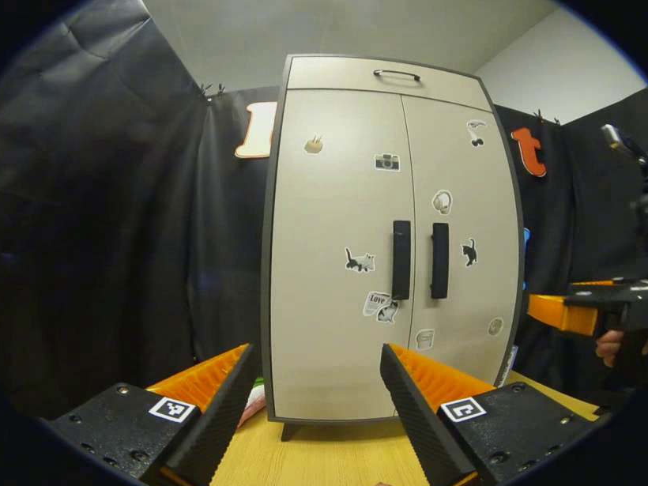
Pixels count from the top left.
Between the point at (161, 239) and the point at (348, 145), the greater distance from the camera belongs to the point at (161, 239).
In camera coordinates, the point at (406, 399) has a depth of 9 cm.
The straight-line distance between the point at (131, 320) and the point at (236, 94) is 110 cm.
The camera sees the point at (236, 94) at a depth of 92 cm.
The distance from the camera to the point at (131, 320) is 52 cm.
